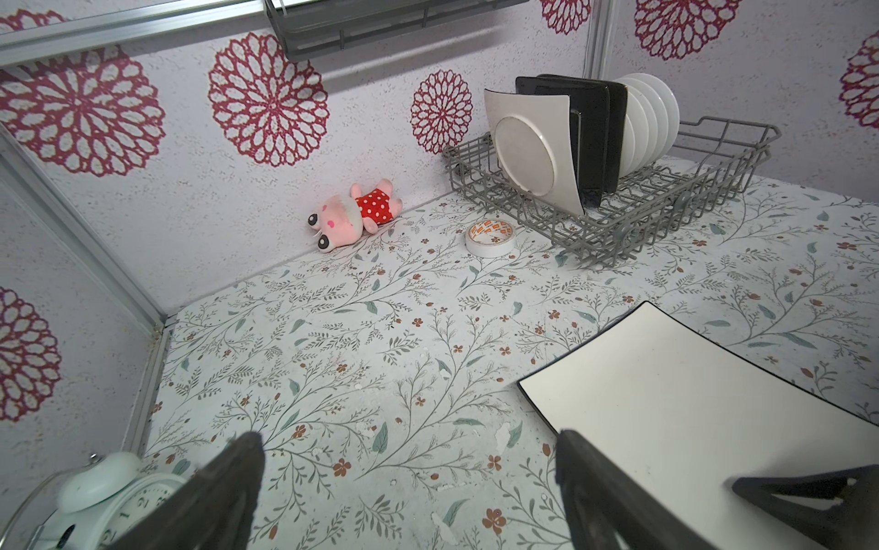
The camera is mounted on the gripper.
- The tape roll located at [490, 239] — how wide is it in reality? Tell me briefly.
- It measures about 3.6 in.
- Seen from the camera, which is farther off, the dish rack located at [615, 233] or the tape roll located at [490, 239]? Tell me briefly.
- I think the tape roll.
